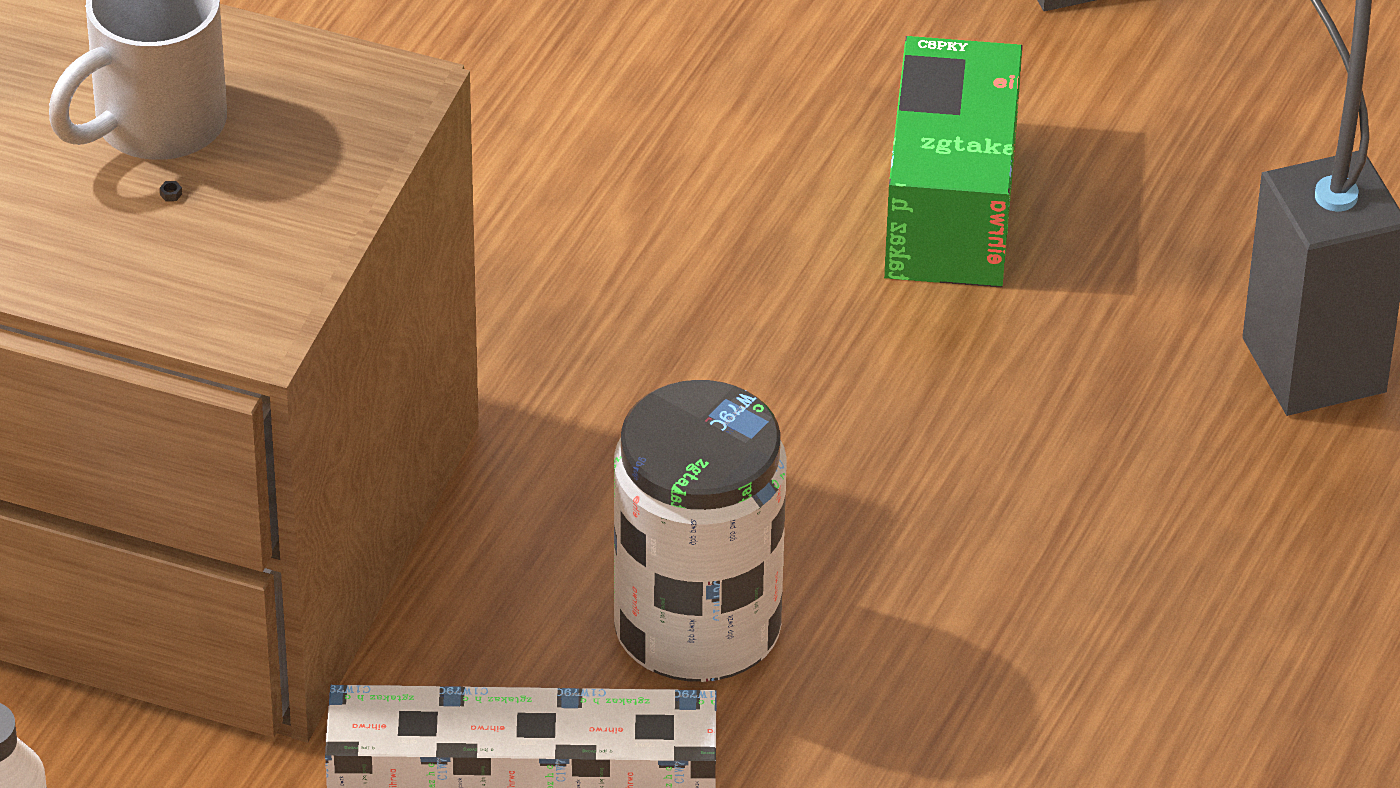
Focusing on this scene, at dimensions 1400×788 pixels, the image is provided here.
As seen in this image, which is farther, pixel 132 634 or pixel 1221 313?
pixel 1221 313

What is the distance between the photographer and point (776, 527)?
9.087ft

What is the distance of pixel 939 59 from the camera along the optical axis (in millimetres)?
3057

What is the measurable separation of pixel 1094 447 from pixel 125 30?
58.5 centimetres

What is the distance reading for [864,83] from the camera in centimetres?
315.0

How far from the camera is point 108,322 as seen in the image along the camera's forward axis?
263.9 cm

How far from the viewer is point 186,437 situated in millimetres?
2641

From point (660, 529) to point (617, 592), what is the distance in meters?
0.083

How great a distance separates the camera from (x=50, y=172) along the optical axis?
106.79 inches

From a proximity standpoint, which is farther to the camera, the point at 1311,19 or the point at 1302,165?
the point at 1311,19

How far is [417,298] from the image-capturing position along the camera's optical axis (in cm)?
278.1

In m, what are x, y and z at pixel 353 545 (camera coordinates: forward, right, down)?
(2.783, -0.177, 0.077)

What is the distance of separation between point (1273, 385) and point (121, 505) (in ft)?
2.177

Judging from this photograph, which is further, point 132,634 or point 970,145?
point 970,145

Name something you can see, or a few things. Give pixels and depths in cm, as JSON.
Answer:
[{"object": "nut", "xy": [169, 187], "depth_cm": 270.3}]

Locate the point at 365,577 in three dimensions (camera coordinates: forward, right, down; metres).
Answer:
(2.818, -0.173, 0.095)

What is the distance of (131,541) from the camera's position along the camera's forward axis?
2.723 m

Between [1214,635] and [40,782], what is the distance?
627 mm
